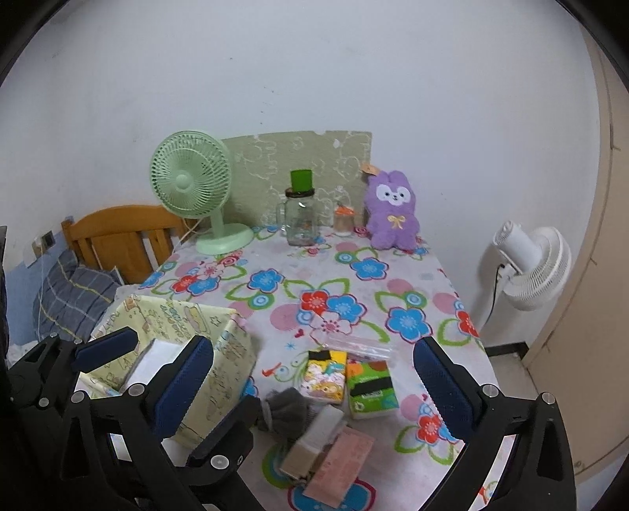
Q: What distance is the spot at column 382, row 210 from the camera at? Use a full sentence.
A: The camera's distance to the spot at column 382, row 210 comes out to 56.7 cm.
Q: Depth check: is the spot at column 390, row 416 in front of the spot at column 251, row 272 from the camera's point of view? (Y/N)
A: Y.
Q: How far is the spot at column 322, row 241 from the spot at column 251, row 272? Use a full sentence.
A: The actual distance between the spot at column 322, row 241 and the spot at column 251, row 272 is close to 20.9 cm.
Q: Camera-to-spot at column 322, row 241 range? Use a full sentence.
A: The spot at column 322, row 241 is at a depth of 62.9 cm.
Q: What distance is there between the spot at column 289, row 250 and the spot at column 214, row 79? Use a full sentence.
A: The 3D distance between the spot at column 289, row 250 and the spot at column 214, row 79 comes to 56.3 cm.
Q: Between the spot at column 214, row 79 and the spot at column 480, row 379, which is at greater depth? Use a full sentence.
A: Ranking the spot at column 214, row 79 and the spot at column 480, row 379 by depth, the farther comes out as the spot at column 214, row 79.
